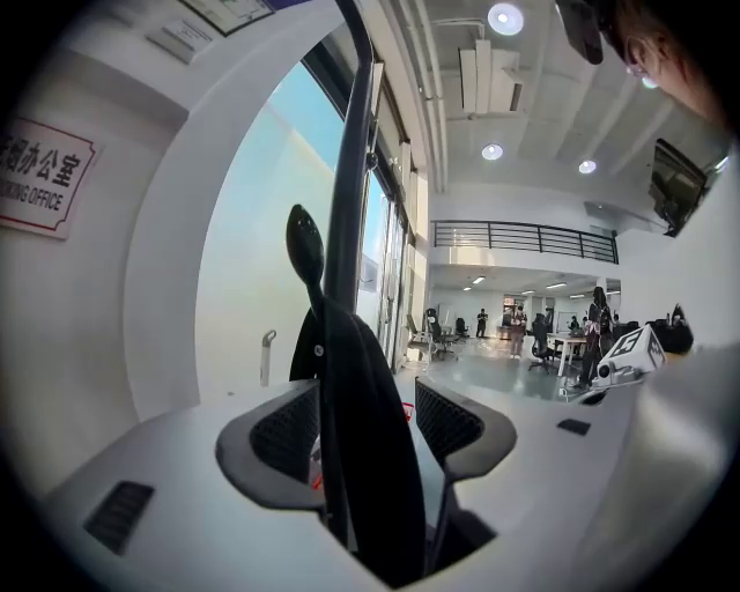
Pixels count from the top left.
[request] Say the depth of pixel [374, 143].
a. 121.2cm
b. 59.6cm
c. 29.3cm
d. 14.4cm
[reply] a
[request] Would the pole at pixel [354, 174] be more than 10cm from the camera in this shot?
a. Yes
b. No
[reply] a
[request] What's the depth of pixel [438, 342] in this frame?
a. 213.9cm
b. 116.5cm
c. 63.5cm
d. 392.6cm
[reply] d
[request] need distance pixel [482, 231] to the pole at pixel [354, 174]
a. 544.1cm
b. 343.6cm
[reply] a
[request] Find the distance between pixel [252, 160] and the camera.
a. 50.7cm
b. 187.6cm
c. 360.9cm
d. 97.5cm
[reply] a
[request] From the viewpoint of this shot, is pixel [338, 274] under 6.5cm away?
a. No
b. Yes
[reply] a
